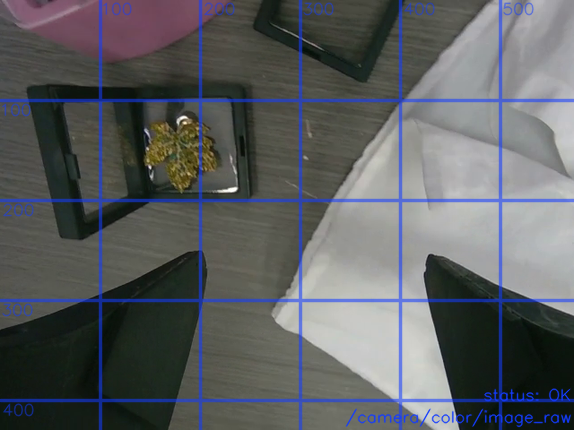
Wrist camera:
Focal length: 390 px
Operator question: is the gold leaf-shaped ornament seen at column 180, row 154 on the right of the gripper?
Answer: no
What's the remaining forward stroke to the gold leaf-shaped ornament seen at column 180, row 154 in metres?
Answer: 0.095 metres
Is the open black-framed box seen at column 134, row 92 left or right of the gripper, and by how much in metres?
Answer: left 0.106 metres
